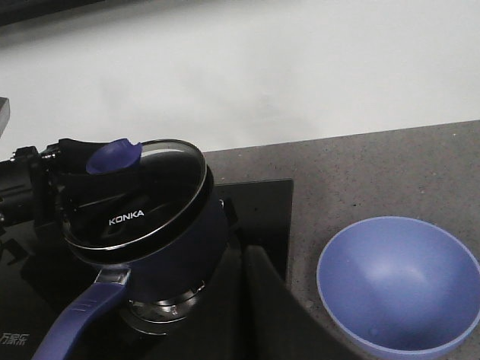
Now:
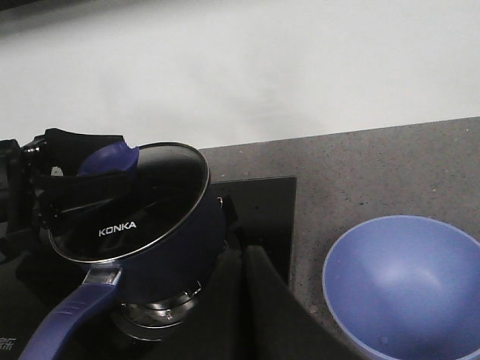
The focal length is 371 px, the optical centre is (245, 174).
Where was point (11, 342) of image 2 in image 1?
[24, 338]
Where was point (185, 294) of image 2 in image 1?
[189, 290]
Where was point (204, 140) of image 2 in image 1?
[204, 144]
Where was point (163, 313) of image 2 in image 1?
[169, 309]
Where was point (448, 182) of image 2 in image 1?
[435, 184]
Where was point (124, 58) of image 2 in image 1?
[128, 67]
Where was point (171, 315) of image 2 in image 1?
[176, 311]
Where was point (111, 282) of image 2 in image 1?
[120, 282]
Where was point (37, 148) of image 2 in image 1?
[53, 155]
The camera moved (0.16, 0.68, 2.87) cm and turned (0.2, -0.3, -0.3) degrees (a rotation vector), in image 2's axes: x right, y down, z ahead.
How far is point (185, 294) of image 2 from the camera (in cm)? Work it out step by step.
In image 1: (189, 290)
Lens distortion: small
Corrected for the turn = (189, 290) rotated by (-0.2, 0.3, 0.3) degrees = (190, 291)
Shift in x = 190 - 185 = 5 px, too small to triangulate
Estimated depth ~ 42.6 cm
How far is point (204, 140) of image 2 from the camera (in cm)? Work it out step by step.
In image 1: (204, 144)
Lens distortion: small
Corrected for the turn = (204, 144) rotated by (-0.2, 0.3, 0.3) degrees = (206, 145)
Shift in y = 145 - 140 = 5 px, too small to triangulate
Estimated depth ~ 67.5 cm
